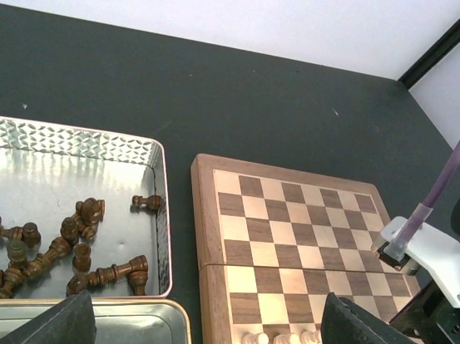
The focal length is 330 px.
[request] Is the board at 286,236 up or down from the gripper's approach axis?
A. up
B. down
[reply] B.
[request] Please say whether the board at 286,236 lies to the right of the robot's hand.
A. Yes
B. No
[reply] A.
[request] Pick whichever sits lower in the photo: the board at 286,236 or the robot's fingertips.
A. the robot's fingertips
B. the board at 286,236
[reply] A.
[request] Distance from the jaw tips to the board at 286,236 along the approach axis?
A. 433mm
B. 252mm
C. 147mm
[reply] B.
